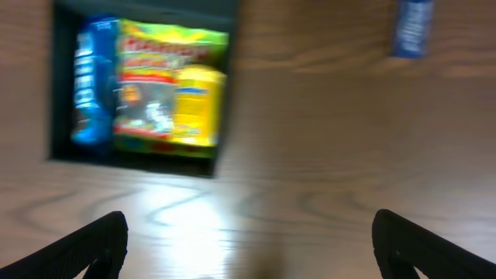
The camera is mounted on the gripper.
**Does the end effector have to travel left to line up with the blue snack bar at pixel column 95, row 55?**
yes

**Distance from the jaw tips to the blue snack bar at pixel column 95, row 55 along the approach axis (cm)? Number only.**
25.0

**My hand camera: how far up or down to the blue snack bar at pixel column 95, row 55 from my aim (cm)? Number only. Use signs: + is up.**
+3.6

